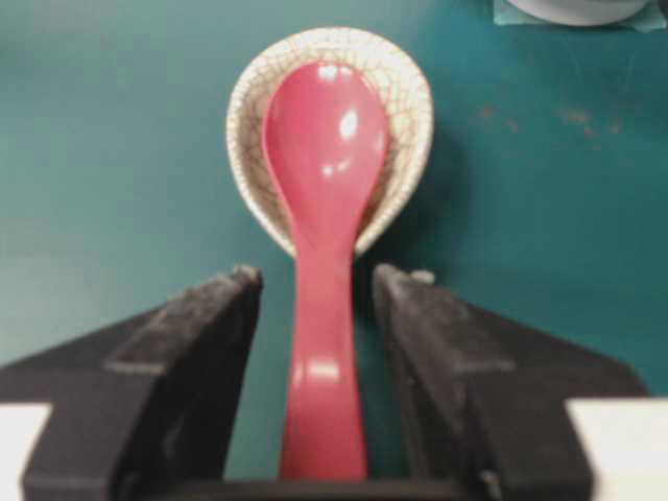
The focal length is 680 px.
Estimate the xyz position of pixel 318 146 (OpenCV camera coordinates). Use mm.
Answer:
(-3, -34, 203)

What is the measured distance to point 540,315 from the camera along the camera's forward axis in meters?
0.196

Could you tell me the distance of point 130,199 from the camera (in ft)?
0.735

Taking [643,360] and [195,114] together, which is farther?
[195,114]

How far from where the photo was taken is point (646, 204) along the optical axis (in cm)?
21.6

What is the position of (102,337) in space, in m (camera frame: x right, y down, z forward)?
(-0.035, 0.012, 0.104)

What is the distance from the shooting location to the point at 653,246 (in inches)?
8.18

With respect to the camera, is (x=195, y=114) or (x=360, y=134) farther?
(x=195, y=114)

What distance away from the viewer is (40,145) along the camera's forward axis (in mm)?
239

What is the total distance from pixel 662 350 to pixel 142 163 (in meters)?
0.173

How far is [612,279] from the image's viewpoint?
202 mm

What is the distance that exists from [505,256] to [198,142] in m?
0.111

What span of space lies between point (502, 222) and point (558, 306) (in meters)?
0.033

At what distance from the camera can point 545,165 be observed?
0.743 feet

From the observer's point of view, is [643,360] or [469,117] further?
[469,117]

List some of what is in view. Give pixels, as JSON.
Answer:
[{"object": "spoon", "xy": [325, 209]}]

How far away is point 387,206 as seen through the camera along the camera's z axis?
0.192 m

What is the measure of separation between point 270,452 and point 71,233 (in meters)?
0.098
